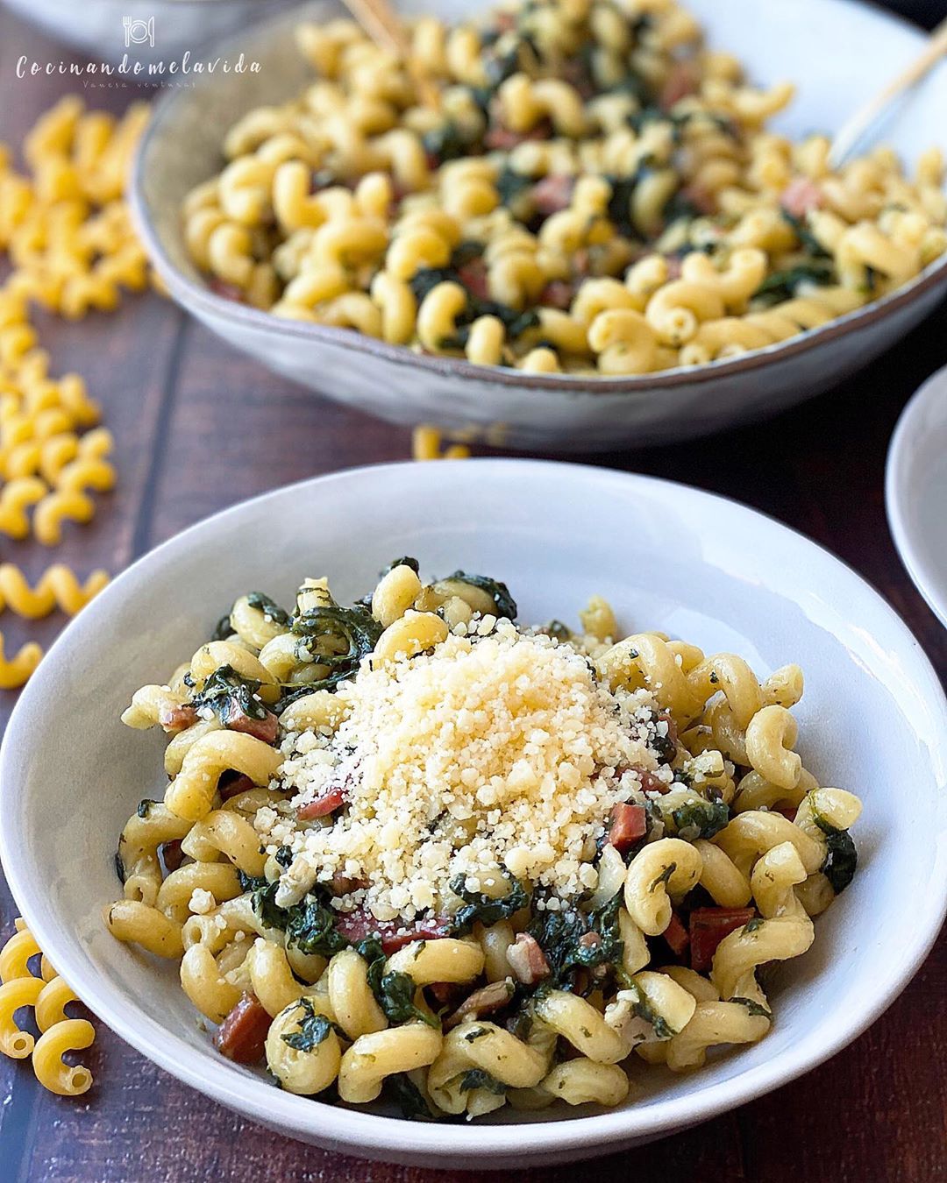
range to the grated cheese pile (inches) ... 15.5
spatial distance the spot at (583, 566) to the grated cheese pile seen at (463, 776) (inches) ... 4.0
farther object (the spot at (751, 922) | the spot at (583, 566)) ... spot at (583, 566)
